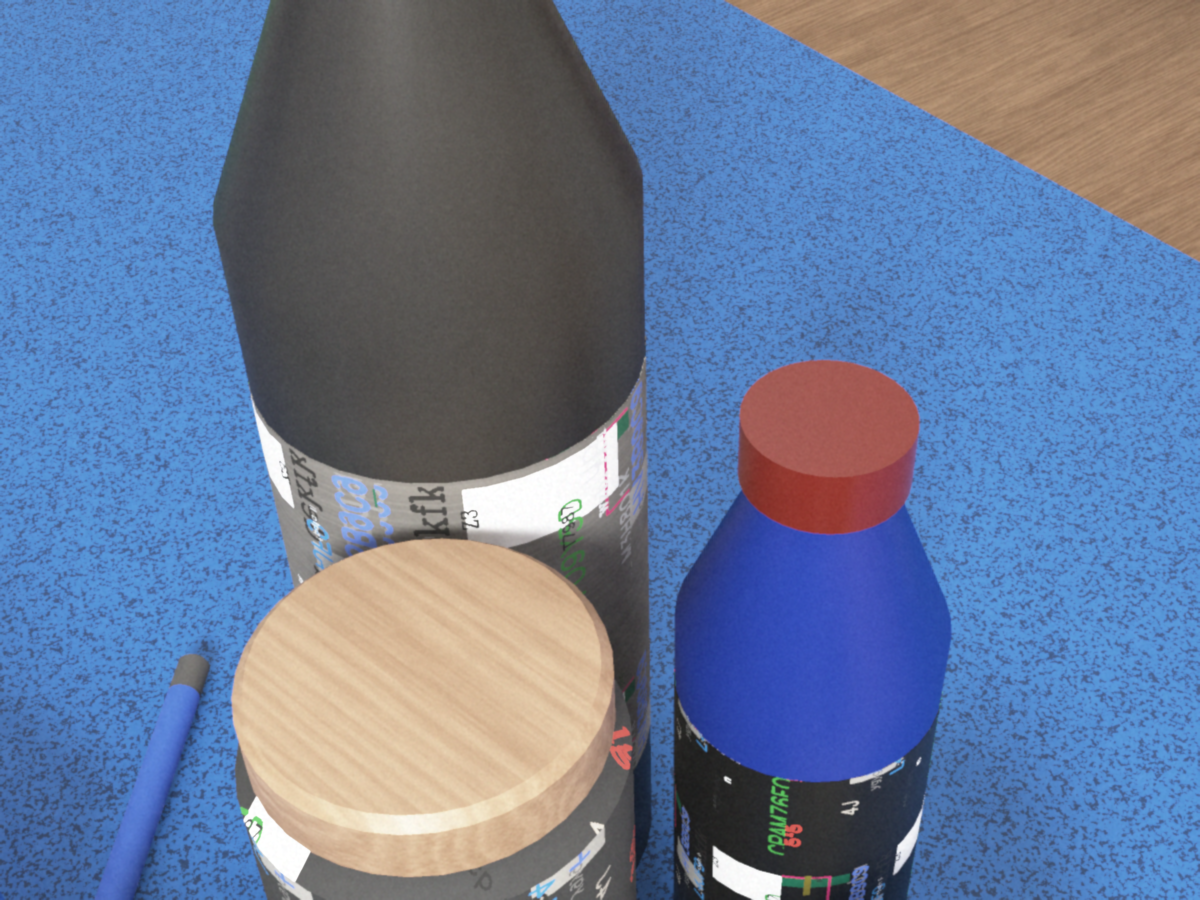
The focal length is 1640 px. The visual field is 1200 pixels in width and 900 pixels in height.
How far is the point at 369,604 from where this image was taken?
27.5 centimetres

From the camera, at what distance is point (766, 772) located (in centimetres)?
30.1

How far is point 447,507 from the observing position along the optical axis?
0.290m

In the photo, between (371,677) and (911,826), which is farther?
(911,826)

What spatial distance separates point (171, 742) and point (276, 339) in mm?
184

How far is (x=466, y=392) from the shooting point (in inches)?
10.76

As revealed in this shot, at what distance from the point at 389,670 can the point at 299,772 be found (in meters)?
0.023

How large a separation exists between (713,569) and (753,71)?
434 millimetres

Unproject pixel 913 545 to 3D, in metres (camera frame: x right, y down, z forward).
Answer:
(0.055, 0.017, 0.289)

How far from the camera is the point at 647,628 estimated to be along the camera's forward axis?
0.359m

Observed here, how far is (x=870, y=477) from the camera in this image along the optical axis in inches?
10.45

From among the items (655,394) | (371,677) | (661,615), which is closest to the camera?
(371,677)

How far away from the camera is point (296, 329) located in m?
0.271

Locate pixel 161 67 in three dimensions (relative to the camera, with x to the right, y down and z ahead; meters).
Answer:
(-0.189, -0.164, 0.705)

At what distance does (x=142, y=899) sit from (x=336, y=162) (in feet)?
0.728

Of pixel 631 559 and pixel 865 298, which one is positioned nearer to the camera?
pixel 631 559

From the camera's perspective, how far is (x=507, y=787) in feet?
0.808

